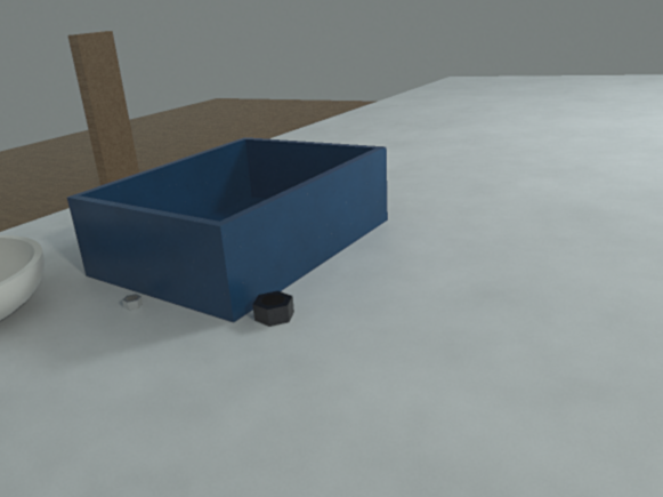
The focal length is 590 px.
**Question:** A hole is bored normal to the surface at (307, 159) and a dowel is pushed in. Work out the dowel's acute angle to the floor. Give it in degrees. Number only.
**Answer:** 0

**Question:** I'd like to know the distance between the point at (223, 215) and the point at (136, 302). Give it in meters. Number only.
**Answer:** 0.15

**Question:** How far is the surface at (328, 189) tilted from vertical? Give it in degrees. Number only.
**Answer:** 0

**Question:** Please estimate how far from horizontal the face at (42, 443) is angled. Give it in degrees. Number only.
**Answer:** 0

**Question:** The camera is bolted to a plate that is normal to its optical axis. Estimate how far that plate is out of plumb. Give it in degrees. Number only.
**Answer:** 22

